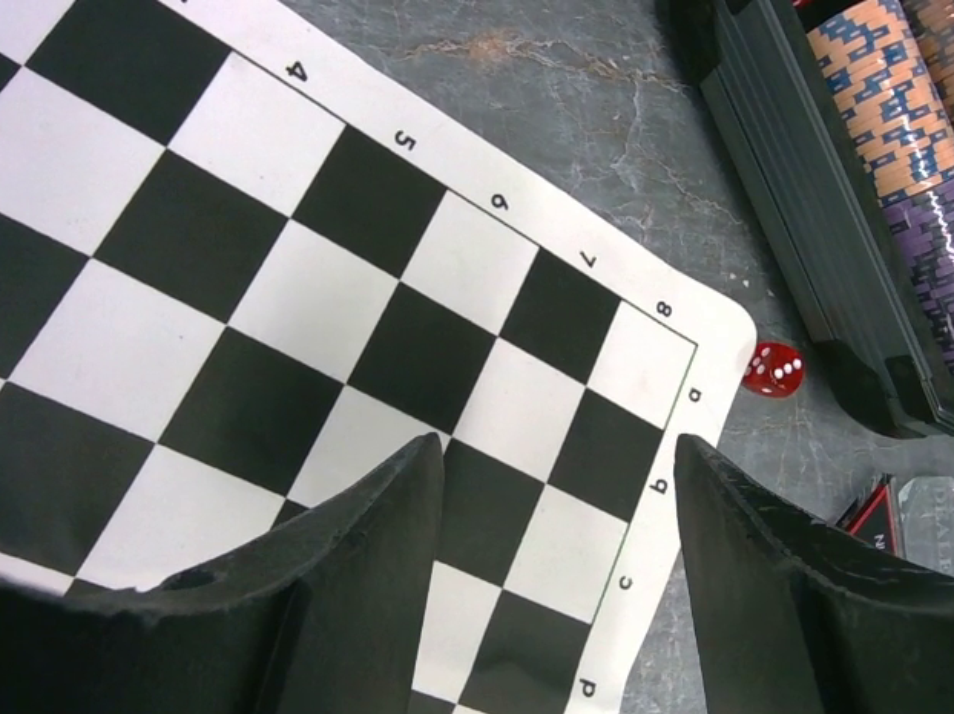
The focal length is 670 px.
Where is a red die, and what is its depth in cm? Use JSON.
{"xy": [775, 368], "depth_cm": 25.8}
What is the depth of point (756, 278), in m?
0.279
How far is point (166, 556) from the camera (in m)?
0.176
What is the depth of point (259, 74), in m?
0.199
